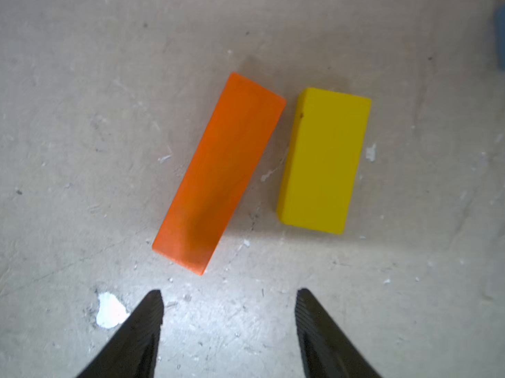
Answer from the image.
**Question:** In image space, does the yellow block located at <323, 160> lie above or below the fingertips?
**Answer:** Above.

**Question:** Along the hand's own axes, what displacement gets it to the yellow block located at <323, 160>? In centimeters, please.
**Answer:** 4.4 centimetres to the right, 4.4 centimetres up, 3.6 centimetres forward.

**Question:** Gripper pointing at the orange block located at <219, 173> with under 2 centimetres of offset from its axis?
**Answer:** no

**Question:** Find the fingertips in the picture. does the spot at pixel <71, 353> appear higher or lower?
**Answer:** Lower.

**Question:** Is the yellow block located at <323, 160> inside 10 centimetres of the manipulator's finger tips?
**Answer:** yes

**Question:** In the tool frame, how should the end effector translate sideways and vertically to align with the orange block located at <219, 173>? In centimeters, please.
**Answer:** 0.4 centimetres to the left, 3.7 centimetres up.

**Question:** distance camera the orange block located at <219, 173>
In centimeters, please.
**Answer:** 11.1 centimetres.

